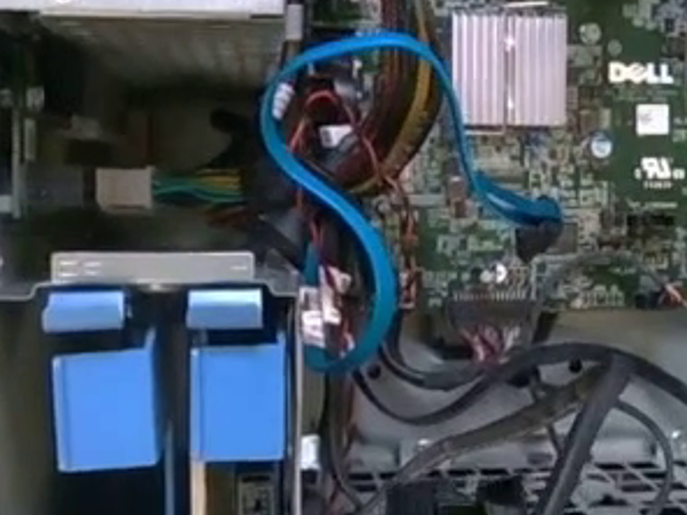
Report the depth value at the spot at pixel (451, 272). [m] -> The depth is 0.349 metres.
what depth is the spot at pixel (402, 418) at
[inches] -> It's roughly 14.1 inches from the lens.
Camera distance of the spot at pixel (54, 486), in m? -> 0.271 metres.
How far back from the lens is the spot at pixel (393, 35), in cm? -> Its depth is about 23.4 centimetres.
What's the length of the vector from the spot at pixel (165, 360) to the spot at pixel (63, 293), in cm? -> Just about 2.8 centimetres.
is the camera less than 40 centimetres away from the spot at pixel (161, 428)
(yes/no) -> yes
